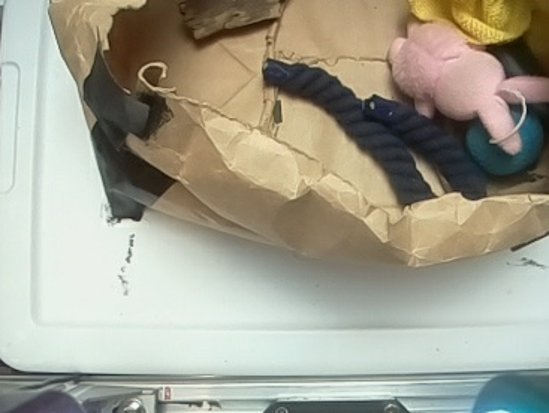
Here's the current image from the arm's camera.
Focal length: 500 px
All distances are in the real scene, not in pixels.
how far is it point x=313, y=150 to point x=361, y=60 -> 2.6 inches
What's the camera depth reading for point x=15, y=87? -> 11.6 inches
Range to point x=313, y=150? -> 11.6 inches
